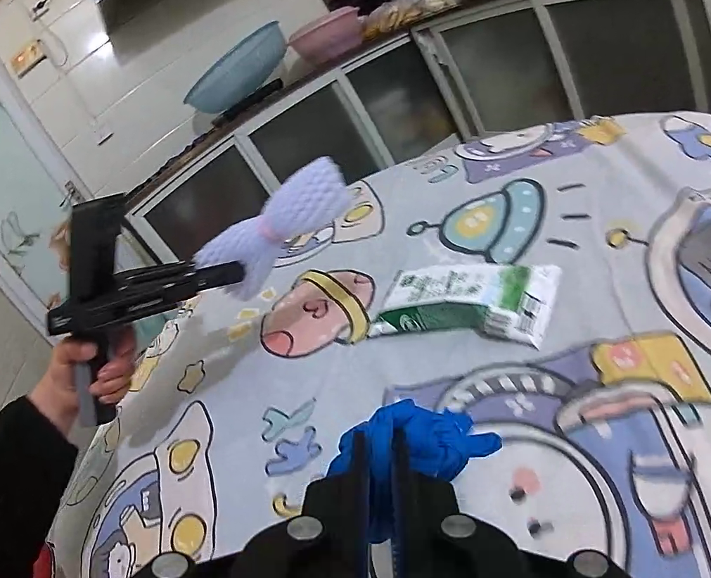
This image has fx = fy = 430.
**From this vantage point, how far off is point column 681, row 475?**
About 17.5cm from the camera.

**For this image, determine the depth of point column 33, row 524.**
It's roughly 29.7cm from the lens.

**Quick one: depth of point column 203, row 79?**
Roughly 147.5cm from the viewpoint.

